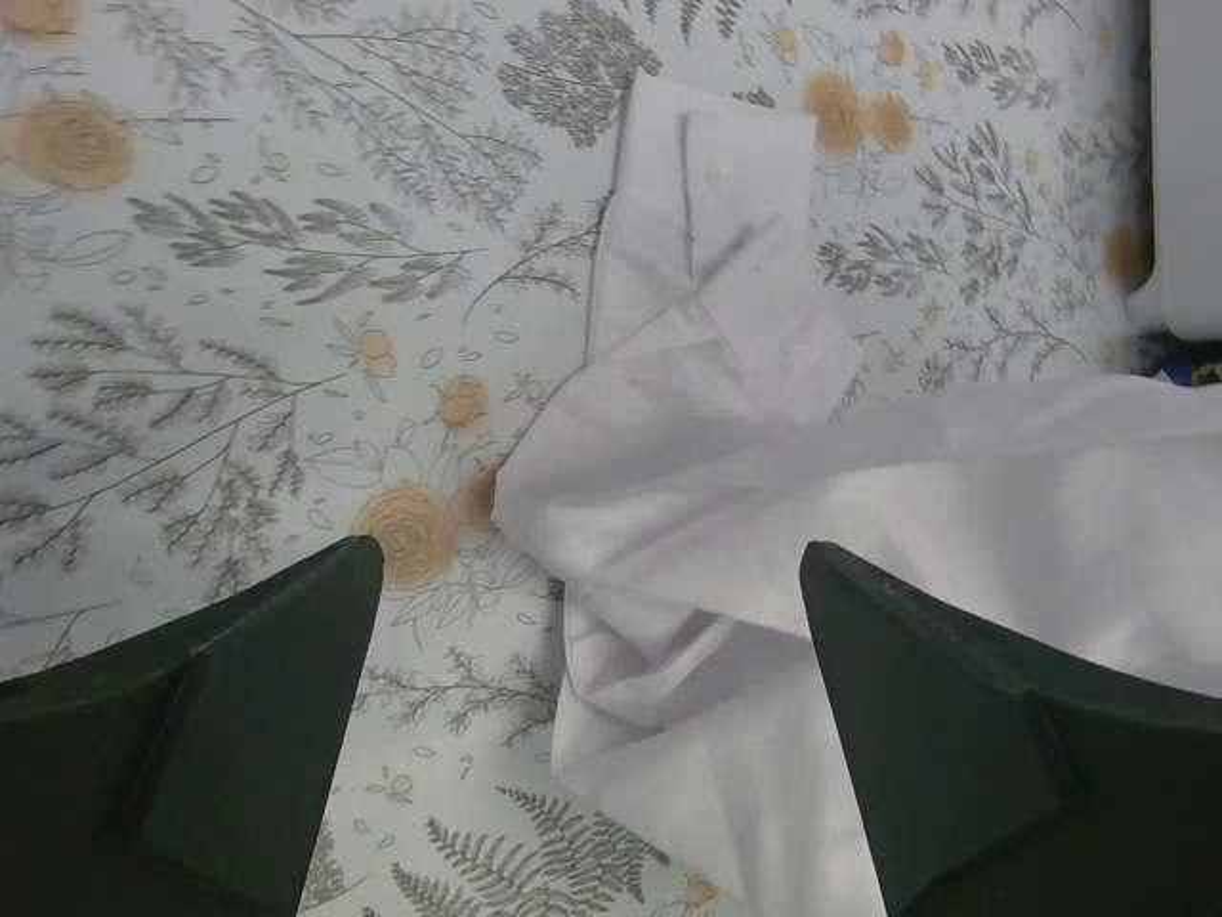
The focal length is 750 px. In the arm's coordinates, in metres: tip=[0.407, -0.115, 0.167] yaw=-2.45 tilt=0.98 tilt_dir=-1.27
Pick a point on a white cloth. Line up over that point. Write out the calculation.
White cloth: pixel (728, 744)
Going straight down, the gripper lands at: (400, 514)
Offset right in the picture ≈ 0.084 m
Offset up in the picture ≈ -0.072 m
Picture right, in the arm's axes = (cos(yaw), sin(yaw)) = (cos(-2.45), sin(-2.45)) = (-0.770, -0.638)
Picture up, in the arm's axes = (-sin(yaw), cos(yaw)) = (0.638, -0.770)
Move = offset right × picture right + offset up × picture up = 0.084 × (-0.770, -0.638) + (-0.072) × (0.638, -0.770) = (-0.111, 0.002) m
New position = tip + move = (0.407, -0.115) + (-0.111, 0.002) = (0.296, -0.113) m
Length of the move = √((-0.111)² + 0.002²) = 0.111 m
Lined up already (within 0.02 m)? 0.111 ≥ 0.02, so no
